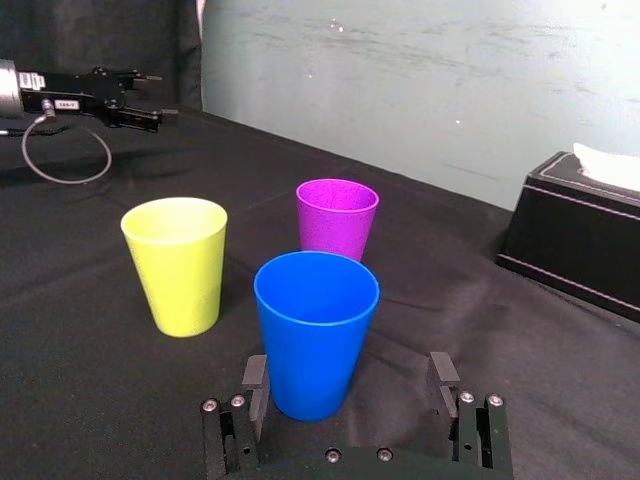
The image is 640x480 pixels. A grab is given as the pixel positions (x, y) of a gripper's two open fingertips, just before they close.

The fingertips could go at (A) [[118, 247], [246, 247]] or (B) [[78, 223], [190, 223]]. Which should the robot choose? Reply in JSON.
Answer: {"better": "A", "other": "misses"}

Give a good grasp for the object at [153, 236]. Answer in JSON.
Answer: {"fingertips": [[110, 265], [243, 250]]}

